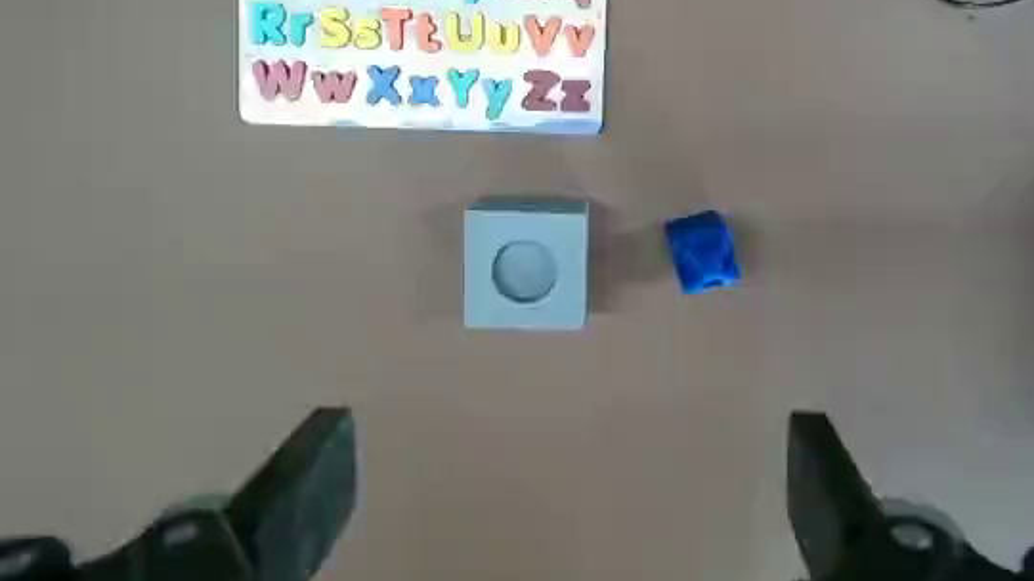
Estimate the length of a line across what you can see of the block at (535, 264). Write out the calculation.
Actual span: about 9.2 cm
Opposite edges: (465, 264), (587, 264)
Span in pixels = 587 - 465 = 122 px
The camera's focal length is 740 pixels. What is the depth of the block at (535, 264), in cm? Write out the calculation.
Depth = focal length * actual span / span in pixels = 740 * 9.2 / 122 = 55.8 cm
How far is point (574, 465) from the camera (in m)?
0.660
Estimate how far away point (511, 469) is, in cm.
66.0
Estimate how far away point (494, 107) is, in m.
0.616
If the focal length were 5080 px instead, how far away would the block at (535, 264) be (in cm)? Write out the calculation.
Depth = focal length * actual span / span in pixels = 5080 * 9.2 / 122 = 383.1 cm
